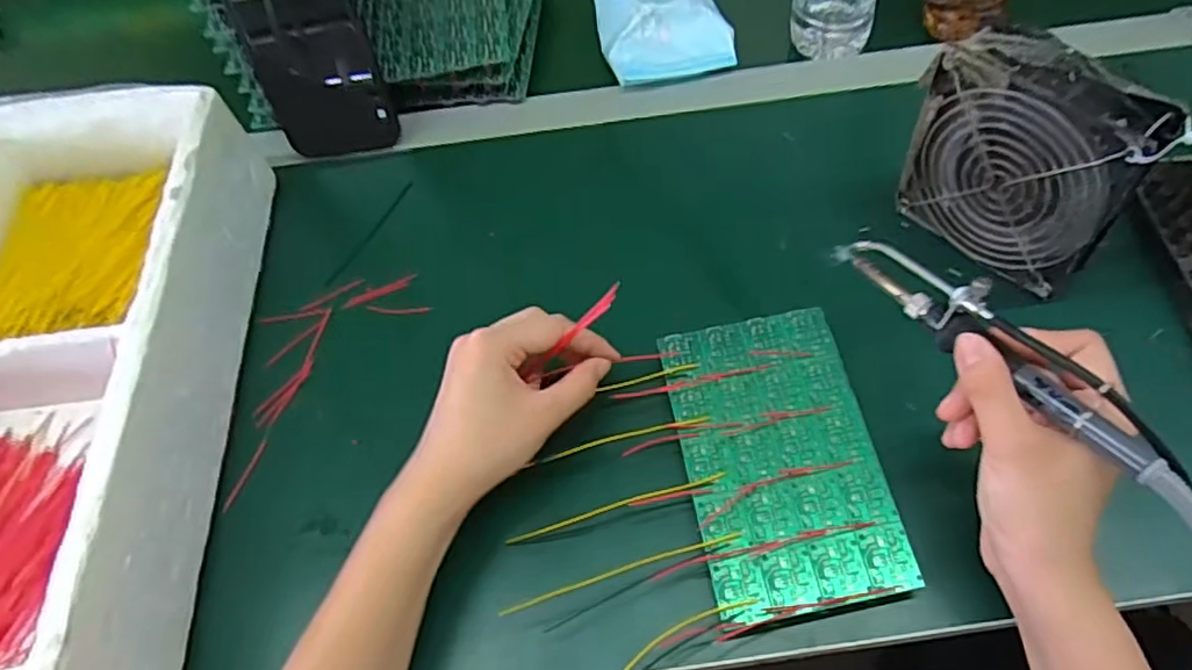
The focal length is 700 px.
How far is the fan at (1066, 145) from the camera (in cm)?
40.5
